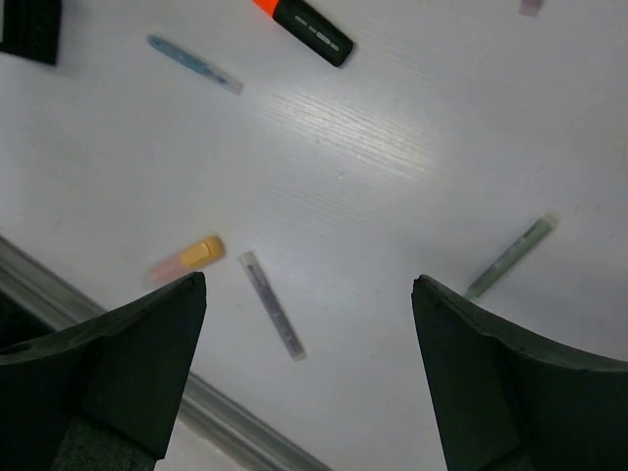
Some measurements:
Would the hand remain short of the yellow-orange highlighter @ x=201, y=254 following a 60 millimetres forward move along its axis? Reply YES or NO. YES.
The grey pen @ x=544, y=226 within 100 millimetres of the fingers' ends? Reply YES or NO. NO.
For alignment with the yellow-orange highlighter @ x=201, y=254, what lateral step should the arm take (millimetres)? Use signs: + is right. -119
